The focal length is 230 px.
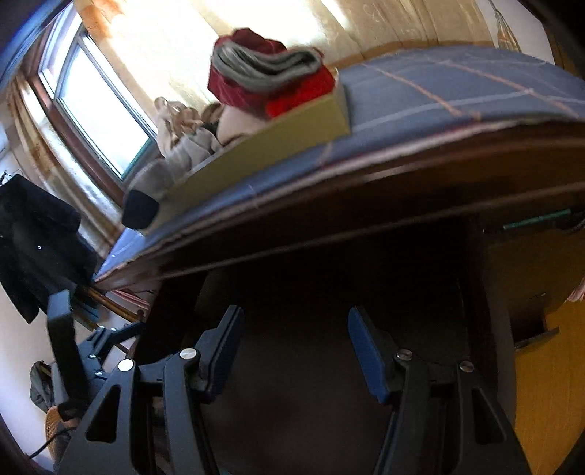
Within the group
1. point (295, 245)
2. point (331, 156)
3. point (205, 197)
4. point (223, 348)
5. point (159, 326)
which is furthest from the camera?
point (159, 326)

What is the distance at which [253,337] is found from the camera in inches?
10.38

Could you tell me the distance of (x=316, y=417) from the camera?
16.6 centimetres

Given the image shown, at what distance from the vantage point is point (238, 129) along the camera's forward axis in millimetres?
185

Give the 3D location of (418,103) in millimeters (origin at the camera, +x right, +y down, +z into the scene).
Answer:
(88, -105, 116)

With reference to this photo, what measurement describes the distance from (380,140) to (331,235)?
0.212ft

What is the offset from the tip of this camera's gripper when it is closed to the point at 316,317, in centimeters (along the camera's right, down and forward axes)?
(2.2, 3.6, 11.1)

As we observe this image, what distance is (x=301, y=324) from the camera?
0.243 metres

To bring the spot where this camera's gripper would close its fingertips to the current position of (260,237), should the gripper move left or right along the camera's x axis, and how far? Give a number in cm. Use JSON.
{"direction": "left", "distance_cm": 2.4}

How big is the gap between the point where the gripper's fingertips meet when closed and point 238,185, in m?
0.105

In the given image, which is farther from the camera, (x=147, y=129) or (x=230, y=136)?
(x=147, y=129)

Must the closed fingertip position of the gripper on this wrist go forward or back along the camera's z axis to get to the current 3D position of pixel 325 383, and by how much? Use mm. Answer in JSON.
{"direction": "forward", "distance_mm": 57}

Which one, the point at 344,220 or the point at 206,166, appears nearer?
the point at 344,220

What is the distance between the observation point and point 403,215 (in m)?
0.114

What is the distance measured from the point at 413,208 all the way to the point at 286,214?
71 mm

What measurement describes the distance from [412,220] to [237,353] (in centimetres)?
24.7

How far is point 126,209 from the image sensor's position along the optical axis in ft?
0.560

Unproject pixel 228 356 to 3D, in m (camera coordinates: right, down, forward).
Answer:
(-0.028, 0.045, 0.086)

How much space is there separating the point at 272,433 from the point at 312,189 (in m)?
0.224

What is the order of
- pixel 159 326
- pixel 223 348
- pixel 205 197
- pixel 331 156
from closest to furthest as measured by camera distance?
pixel 223 348 → pixel 331 156 → pixel 205 197 → pixel 159 326

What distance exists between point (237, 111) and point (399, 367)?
0.236m

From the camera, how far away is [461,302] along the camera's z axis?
0.542ft

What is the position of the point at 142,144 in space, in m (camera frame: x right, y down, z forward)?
(-0.799, -0.559, 0.876)

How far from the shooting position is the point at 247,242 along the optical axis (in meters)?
0.155

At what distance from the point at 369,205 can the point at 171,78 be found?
788 millimetres

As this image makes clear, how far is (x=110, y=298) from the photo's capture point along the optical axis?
1.137 m

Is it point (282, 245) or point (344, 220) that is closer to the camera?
point (344, 220)
